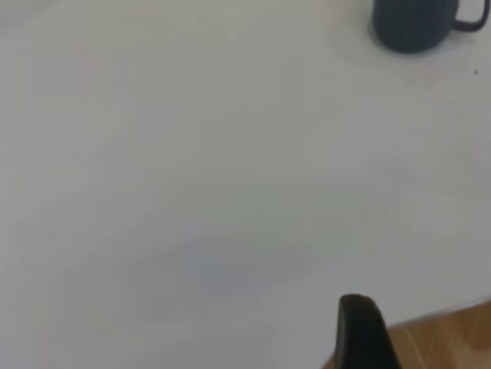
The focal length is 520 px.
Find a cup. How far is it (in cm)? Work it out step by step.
Pixel: (416, 22)
Edges: (373, 27), (482, 27)
Apparent span = 482 - 373 = 109 px
Physical span: about 12.5 cm
Distance = focal length * physical span / apparent span = 520 * 12.5 / 109 = 59.6 cm
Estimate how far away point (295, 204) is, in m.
0.528
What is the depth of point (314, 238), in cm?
50.9
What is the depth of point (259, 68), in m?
0.614
